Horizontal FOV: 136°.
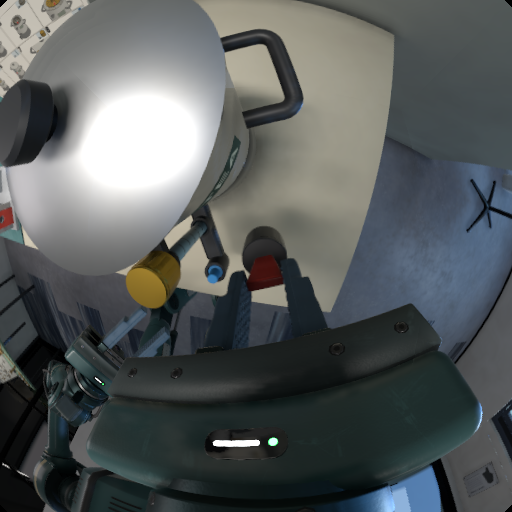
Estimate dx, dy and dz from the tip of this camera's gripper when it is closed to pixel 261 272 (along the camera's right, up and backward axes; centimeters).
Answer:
(-0.3, 0.4, 0.5)

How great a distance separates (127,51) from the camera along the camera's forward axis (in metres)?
0.046

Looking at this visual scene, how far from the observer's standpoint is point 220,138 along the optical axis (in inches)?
3.43

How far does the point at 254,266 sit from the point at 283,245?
0.106 ft

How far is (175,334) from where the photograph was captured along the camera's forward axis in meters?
0.785

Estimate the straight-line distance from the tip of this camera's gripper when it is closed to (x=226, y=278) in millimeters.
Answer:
262

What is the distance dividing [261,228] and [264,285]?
66mm

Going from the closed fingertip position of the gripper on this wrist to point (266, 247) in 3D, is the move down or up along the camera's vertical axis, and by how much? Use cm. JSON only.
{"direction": "up", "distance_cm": 2.1}

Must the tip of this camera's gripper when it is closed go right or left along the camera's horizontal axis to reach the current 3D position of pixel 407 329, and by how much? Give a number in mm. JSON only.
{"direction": "right", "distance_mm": 37}

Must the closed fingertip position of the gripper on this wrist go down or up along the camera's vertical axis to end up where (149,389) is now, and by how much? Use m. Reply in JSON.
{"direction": "down", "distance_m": 0.028}

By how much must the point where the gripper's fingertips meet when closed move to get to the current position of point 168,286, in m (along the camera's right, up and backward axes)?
(-0.061, -0.004, 0.028)

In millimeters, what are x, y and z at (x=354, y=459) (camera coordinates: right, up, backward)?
(19, -39, -24)

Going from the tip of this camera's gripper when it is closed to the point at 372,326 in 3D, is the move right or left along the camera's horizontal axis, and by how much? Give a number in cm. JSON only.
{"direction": "right", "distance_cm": 2.8}

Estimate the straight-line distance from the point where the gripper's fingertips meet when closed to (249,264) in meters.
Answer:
0.028

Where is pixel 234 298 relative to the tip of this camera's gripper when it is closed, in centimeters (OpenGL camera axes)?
(-1.9, -0.9, 3.4)

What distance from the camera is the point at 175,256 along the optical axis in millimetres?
150

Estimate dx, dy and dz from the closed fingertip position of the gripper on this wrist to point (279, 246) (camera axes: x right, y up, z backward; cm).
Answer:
(1.2, 2.2, -1.7)

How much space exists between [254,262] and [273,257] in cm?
1.5

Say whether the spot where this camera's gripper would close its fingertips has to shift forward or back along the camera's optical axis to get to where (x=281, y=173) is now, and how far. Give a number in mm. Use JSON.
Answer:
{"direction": "forward", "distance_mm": 173}

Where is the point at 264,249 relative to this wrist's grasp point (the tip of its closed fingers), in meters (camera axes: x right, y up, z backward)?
(0.000, 0.020, -0.018)
